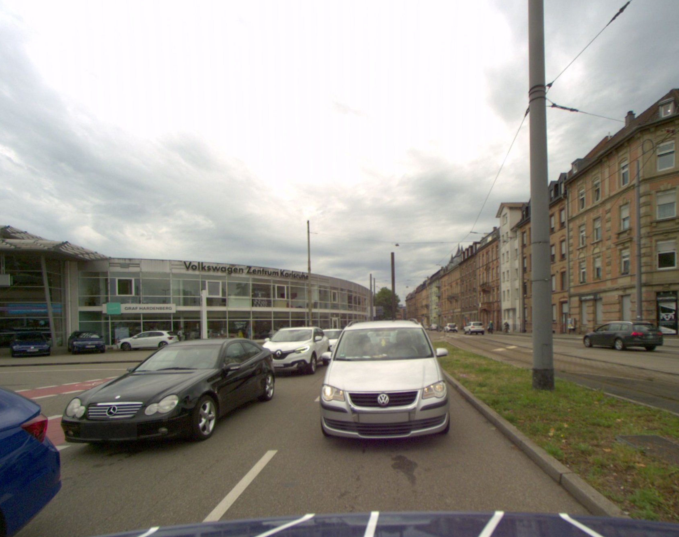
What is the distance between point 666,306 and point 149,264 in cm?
3947

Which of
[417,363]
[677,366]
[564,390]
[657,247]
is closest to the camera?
[417,363]

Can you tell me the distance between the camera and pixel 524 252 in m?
45.6

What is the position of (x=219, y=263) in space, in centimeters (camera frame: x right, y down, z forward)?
(-1032, -16, 3416)

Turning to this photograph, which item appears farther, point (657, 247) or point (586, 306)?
point (586, 306)

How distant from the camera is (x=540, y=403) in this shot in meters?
6.27

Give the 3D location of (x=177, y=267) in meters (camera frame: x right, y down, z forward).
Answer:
(-13.32, 0.21, 32.65)

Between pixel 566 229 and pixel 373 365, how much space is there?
3888 cm

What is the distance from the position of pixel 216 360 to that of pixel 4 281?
2870 centimetres

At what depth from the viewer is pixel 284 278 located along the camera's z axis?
37.9m

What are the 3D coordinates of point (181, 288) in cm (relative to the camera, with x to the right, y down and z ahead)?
(-1340, 203, 3344)

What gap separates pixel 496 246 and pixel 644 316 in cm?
3449

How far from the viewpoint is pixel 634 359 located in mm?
13387

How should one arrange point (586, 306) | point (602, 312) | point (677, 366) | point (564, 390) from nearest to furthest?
point (564, 390)
point (677, 366)
point (602, 312)
point (586, 306)

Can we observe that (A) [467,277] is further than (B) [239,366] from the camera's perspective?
Yes

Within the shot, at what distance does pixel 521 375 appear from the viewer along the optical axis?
9447 mm

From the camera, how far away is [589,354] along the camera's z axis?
1591 cm

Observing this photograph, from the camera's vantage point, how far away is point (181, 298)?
33.3 metres

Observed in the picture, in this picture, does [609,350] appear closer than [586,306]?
Yes

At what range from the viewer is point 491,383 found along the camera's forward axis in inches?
332

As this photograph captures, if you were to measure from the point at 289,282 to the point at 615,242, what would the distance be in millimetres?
29751

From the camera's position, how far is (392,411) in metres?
4.19

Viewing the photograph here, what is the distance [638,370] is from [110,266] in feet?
113
